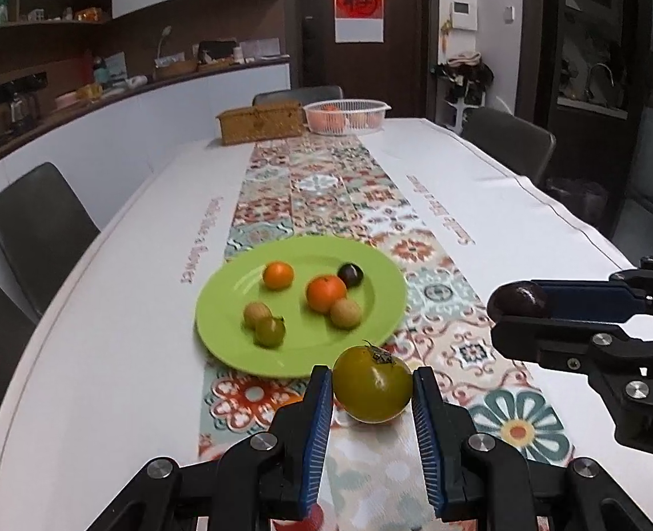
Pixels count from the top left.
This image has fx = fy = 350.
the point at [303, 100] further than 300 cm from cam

no

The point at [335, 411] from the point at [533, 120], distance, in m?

2.046 m

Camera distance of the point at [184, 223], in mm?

582 mm

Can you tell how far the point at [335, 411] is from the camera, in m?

0.262 m

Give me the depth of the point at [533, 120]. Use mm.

1645 mm

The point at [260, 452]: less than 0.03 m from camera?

no

